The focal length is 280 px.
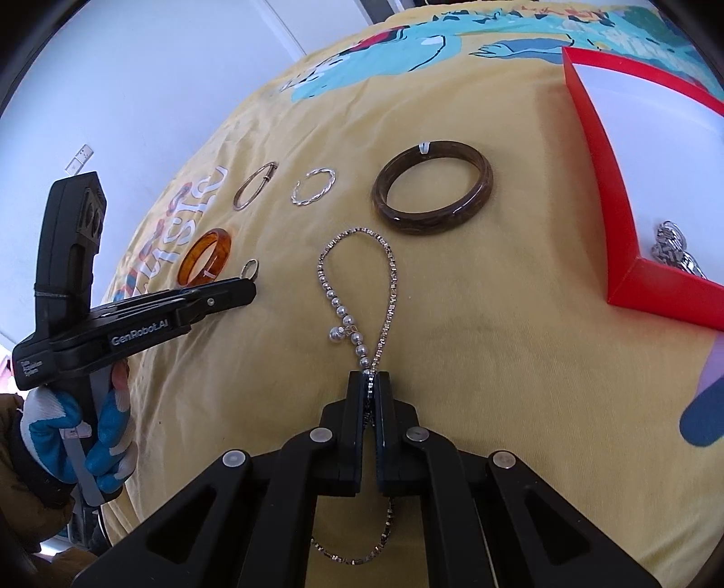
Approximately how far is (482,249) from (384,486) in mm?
104

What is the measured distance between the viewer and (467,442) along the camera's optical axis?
87mm

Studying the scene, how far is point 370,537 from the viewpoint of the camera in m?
0.084

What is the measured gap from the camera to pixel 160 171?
3.537 ft

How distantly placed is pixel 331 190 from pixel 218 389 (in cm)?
15.6

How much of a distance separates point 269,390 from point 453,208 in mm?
132

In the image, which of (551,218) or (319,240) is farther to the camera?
(319,240)

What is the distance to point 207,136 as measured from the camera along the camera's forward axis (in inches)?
49.43

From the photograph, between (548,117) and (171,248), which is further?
(171,248)

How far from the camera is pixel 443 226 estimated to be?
0.133 meters

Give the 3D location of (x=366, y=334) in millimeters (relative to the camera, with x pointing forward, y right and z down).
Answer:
(127, -1, 12)

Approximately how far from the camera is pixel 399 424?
0.084 m

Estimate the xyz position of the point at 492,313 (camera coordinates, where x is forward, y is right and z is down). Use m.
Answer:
(0.104, 0.050, 0.002)

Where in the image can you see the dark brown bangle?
[432, 188]

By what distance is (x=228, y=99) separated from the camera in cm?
127.0

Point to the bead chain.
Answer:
(358, 281)

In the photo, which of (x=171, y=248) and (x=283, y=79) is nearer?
(x=171, y=248)

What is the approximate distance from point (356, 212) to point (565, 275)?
123 millimetres

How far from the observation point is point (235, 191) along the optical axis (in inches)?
11.32
